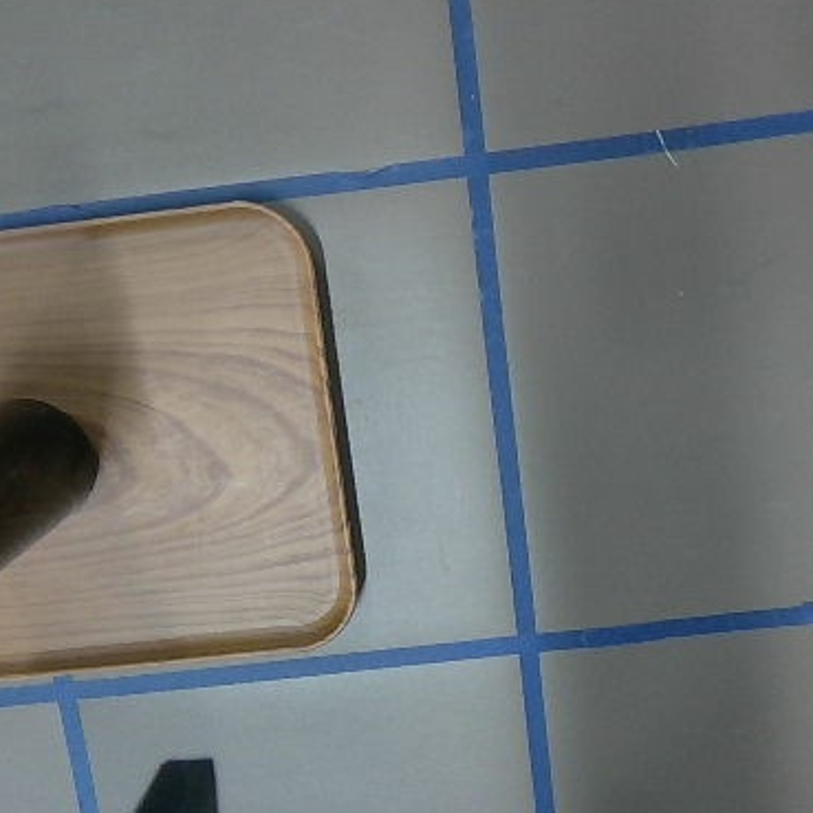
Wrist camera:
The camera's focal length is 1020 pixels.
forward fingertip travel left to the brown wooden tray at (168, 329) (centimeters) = 34.3
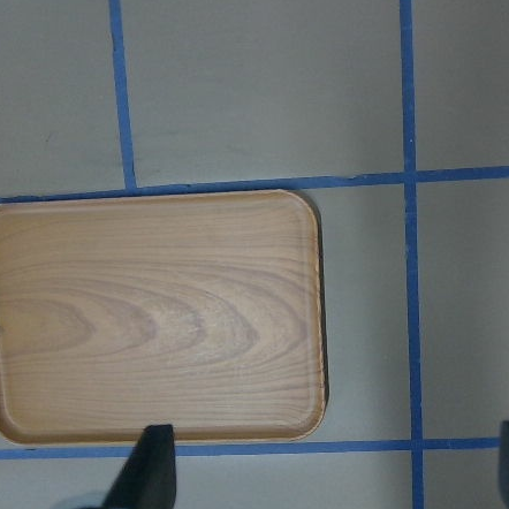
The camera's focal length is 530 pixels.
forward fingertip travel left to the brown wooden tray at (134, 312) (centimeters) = 31.8
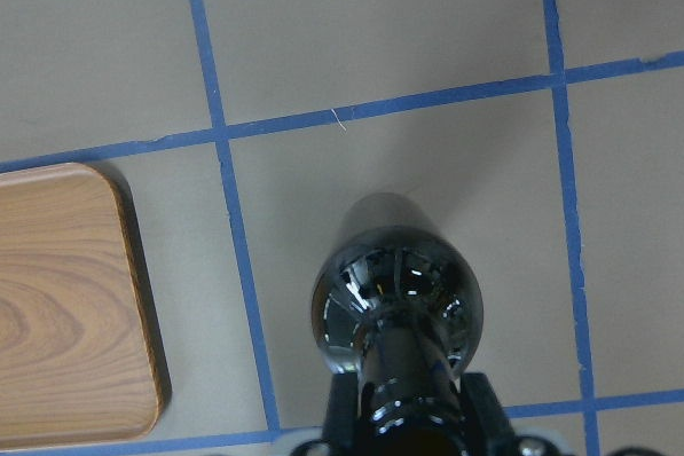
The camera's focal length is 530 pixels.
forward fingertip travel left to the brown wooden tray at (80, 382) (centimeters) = 25.8
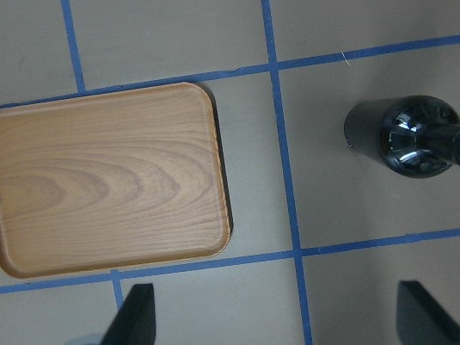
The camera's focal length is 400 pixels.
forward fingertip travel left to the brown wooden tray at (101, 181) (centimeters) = 35.1
